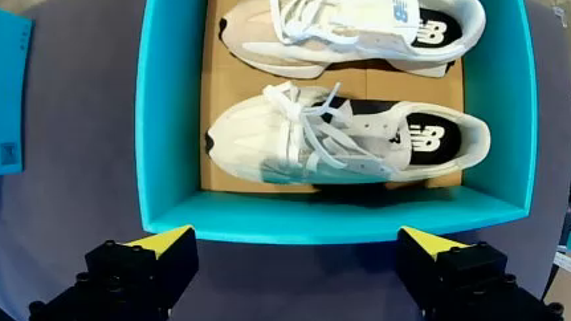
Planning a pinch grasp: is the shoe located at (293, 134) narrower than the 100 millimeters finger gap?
yes

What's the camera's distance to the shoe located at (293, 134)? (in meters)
0.252 meters

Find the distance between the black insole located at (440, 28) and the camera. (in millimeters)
287 millimeters

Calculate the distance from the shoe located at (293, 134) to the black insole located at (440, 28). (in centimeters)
21.8 centimeters

